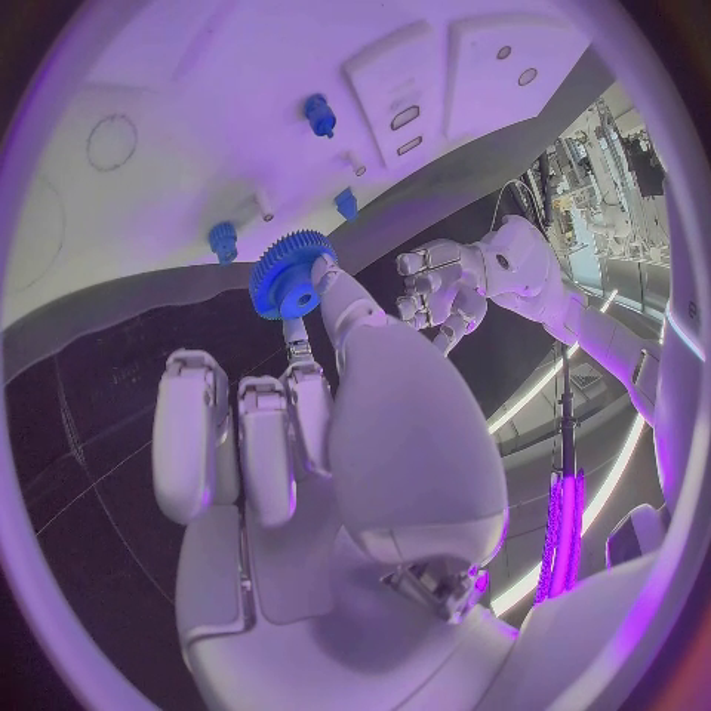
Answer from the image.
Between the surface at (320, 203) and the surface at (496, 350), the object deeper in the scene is the surface at (496, 350).
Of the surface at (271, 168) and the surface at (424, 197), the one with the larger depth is the surface at (424, 197).
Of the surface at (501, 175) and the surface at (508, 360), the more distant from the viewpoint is the surface at (508, 360).
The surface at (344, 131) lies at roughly 10.3 centimetres from the camera.
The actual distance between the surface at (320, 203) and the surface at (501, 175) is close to 44.4 centimetres.
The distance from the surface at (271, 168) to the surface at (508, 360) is 147.6 centimetres.
